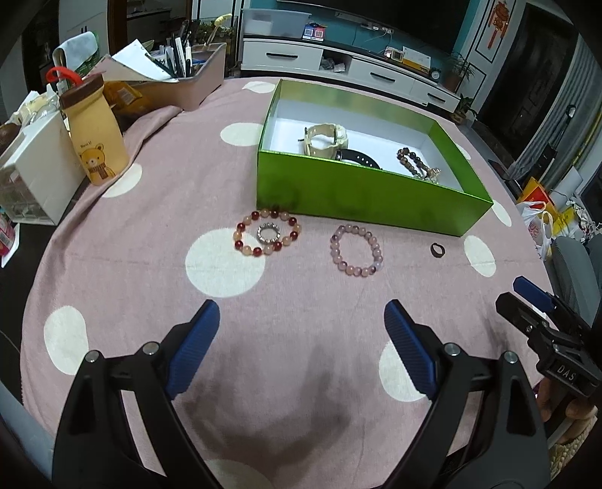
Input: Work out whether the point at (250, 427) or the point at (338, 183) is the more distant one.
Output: the point at (338, 183)
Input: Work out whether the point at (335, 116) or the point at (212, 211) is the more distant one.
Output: the point at (335, 116)
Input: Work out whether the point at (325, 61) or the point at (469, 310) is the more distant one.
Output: the point at (325, 61)
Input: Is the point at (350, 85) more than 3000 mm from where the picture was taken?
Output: no
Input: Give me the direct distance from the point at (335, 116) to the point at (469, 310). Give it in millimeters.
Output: around 338 mm
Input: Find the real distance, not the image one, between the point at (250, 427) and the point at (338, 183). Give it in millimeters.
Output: around 212 mm
